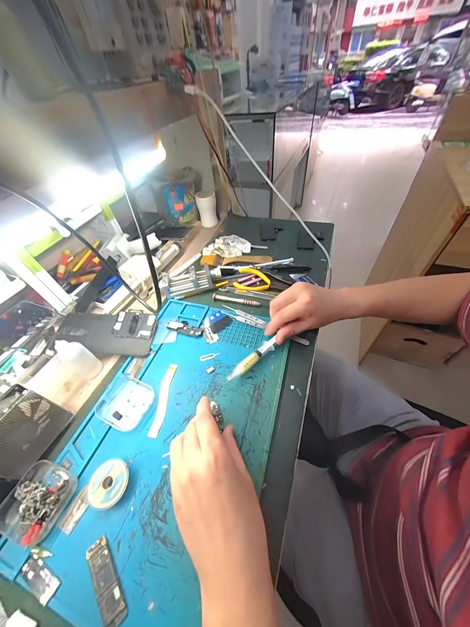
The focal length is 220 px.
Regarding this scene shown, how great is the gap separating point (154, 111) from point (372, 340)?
1.155 m

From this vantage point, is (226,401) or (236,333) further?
(236,333)

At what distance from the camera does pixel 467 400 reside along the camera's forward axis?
0.955m

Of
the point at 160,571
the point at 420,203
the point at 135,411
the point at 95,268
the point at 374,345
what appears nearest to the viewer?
the point at 160,571

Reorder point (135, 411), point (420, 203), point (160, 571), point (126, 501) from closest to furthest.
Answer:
point (160, 571)
point (126, 501)
point (135, 411)
point (420, 203)

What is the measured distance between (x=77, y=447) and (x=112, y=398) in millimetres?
66

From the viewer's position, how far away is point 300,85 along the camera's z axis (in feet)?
5.834

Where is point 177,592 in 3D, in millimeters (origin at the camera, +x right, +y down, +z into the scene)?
(-53, 254, 200)

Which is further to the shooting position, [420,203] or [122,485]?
[420,203]

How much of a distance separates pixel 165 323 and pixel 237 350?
0.147m

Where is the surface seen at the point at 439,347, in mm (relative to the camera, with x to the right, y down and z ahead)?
(888, 148, 955)

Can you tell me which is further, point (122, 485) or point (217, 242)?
point (217, 242)

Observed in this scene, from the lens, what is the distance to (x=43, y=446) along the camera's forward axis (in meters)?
0.283

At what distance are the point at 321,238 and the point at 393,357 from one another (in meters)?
0.904

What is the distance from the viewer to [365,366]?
3.714ft

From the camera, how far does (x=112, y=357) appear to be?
1.219ft

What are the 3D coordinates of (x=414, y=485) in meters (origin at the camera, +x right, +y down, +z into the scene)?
(0.235, 0.224, 0.288)

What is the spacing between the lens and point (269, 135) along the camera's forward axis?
107.2 centimetres

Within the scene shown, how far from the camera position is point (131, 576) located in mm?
207

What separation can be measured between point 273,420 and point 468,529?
0.707ft

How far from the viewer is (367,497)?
0.358m

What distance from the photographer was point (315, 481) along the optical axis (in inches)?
17.98

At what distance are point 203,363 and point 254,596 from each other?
0.771 feet
